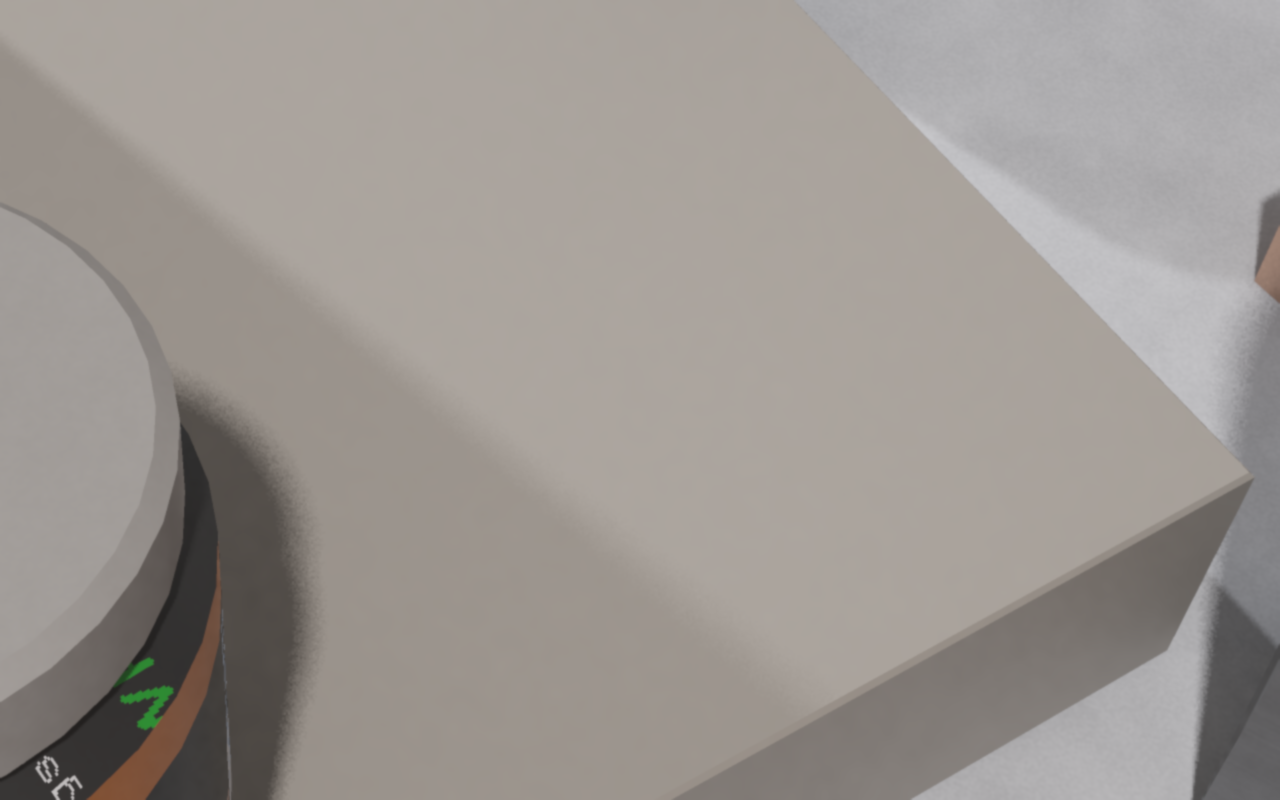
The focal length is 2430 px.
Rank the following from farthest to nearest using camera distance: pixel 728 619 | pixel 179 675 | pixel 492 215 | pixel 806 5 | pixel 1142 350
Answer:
pixel 806 5
pixel 1142 350
pixel 492 215
pixel 728 619
pixel 179 675

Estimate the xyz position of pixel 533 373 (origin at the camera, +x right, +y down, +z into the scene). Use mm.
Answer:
(-16, -4, 355)

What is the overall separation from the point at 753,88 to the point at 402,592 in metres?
0.12

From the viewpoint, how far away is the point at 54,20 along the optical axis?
390 mm

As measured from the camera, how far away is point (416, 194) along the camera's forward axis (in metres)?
0.38

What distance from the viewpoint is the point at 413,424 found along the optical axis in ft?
1.14

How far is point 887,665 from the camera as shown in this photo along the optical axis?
0.33 meters

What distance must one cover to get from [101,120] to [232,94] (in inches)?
0.82

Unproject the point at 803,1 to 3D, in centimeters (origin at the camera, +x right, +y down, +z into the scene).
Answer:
(3.3, -8.0, 48.5)

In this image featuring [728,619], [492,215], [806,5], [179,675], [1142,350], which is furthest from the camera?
[806,5]

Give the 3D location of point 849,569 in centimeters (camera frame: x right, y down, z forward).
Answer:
(2.9, 2.4, 33.9)

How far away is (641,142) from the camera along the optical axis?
387 mm

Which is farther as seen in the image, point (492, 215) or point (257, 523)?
point (492, 215)

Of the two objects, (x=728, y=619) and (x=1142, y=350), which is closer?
(x=728, y=619)

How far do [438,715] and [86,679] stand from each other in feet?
0.38

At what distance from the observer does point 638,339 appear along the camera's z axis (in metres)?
0.36

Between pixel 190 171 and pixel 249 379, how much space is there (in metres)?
0.04

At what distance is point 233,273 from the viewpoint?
36.1 cm

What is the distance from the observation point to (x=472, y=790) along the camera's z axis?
31.1 cm

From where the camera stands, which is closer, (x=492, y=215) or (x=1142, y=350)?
(x=492, y=215)

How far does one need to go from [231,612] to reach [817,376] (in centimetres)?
9.4

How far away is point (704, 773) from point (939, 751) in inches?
2.37

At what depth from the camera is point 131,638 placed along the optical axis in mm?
211
